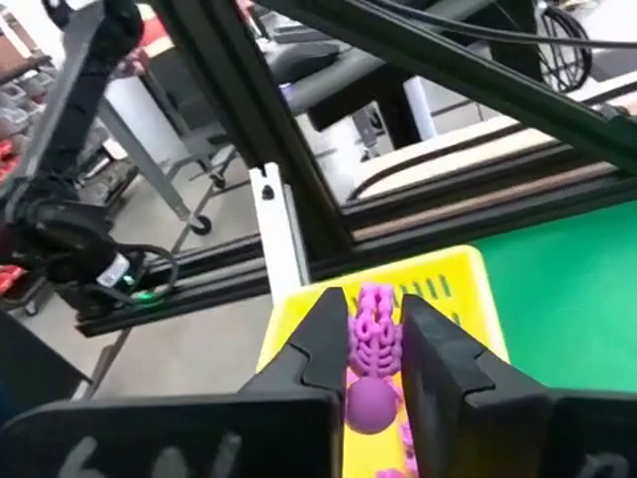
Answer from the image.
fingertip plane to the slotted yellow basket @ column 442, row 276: 9.7 centimetres.
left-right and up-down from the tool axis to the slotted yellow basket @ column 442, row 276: 4.2 centimetres to the right and 3.6 centimetres down.
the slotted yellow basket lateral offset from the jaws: 4.2 centimetres to the right.
